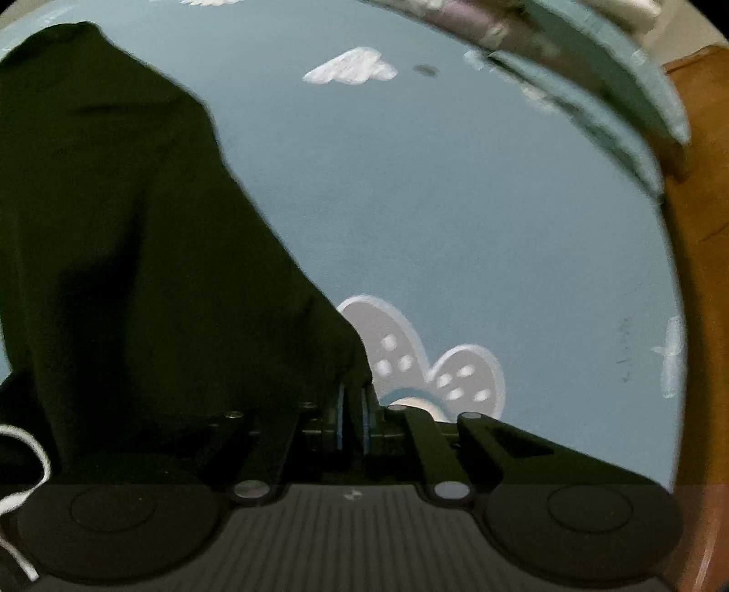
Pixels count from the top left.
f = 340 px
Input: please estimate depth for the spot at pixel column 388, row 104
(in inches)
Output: 11.1 in
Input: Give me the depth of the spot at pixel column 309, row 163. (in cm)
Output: 22.5 cm
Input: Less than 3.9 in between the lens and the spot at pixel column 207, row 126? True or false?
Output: false
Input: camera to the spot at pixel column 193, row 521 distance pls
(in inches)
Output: 1.7 in
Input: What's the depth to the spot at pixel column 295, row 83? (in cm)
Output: 26.4 cm
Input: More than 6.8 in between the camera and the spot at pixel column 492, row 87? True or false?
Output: true
